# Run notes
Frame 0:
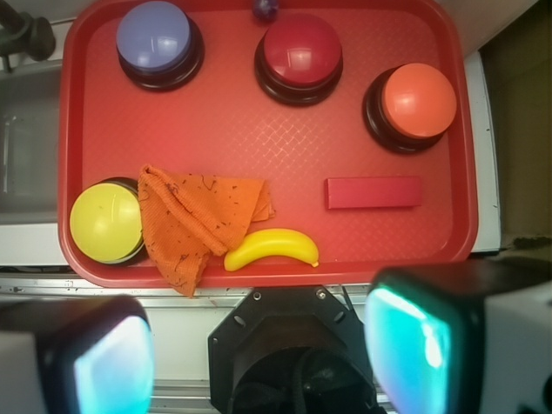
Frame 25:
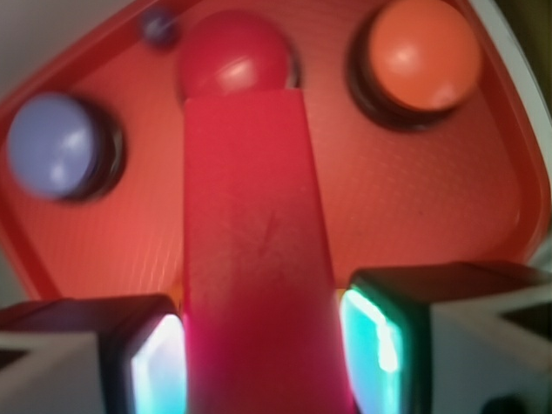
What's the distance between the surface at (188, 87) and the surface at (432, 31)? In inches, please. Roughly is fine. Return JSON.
{"estimate_in": 6}
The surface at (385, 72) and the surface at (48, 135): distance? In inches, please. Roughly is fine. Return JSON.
{"estimate_in": 9}
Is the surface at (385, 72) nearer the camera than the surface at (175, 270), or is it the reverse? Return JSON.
{"estimate": "surface at (385, 72)"}
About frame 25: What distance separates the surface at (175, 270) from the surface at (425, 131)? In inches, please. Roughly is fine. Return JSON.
{"estimate_in": 9}
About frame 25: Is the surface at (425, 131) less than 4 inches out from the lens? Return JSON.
{"estimate": false}
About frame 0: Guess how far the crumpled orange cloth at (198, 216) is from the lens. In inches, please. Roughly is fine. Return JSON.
{"estimate_in": 9}
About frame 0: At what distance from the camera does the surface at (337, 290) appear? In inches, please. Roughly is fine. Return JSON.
{"estimate_in": 11}
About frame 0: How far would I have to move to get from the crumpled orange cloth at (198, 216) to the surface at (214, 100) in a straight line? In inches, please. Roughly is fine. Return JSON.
{"estimate_in": 5}
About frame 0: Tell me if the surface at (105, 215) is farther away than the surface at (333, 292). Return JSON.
{"estimate": false}
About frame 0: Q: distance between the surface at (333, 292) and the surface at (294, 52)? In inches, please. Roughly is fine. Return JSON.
{"estimate_in": 9}
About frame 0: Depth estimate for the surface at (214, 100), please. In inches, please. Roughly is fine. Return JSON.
{"estimate_in": 11}
